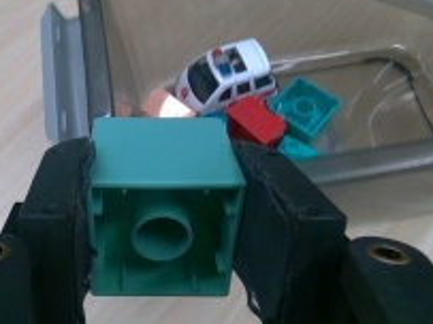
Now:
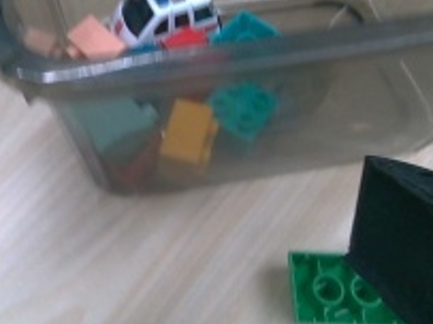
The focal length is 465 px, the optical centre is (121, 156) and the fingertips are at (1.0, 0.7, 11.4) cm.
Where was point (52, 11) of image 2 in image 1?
[129, 83]
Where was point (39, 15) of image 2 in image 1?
[122, 90]
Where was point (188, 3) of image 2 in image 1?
[249, 73]
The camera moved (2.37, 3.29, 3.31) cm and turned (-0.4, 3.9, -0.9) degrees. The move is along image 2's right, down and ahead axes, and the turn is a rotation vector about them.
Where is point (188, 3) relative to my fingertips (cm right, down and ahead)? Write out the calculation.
Match in image 1: (249, 73)
Lens distortion: small
Without the rotation = (249, 73) rotated by (0.4, -3.9, 0.9) degrees = (217, 73)
Parallax in y = 73 - 3 = 70 px
Pixels from centre = 73 - 156 = -83 px
Depth = (focal length × move down - pixels from centre × move ahead) / parallax = (465 × 3.29 - (-83) × 3.31) / 70 = (1529.85 - (-274.73)) / 70 = 1804.58 / 70 = 25.8 cm
Right of the camera = (x - centre x) × depth / focal length = (188 - 121) × 25.8 / 465 = 3.7 cm
Down from the camera = (y - centre y) × depth / focal length = (3 - 156) × 25.8 / 465 = -8.5 cm
Offset = (right, down, depth) - fingertips = (3.7, -8.5, 25.8) - (1.0, 0.7, 11.4) = (2.7, -9.2, 14.4) cm
Between the fingers? no
